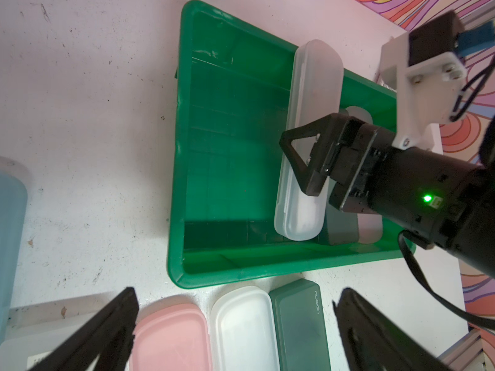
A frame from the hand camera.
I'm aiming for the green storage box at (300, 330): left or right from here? right
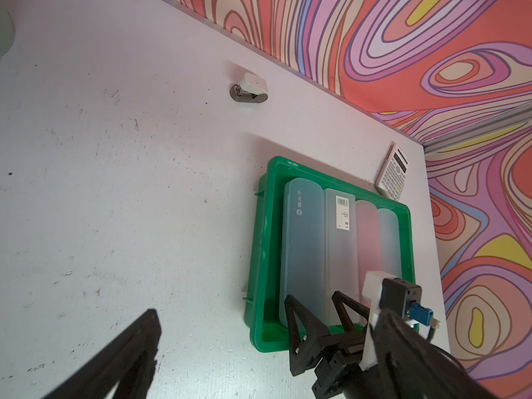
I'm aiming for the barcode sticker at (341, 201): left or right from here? right
